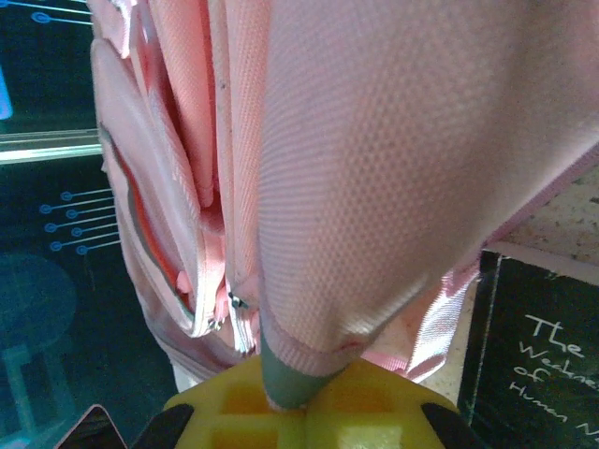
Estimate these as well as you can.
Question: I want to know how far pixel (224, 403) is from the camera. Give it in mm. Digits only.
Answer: 65

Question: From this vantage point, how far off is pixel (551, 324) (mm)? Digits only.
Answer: 116

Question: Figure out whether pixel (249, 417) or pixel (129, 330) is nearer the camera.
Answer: pixel (249, 417)

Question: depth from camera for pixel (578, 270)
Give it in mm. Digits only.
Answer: 111

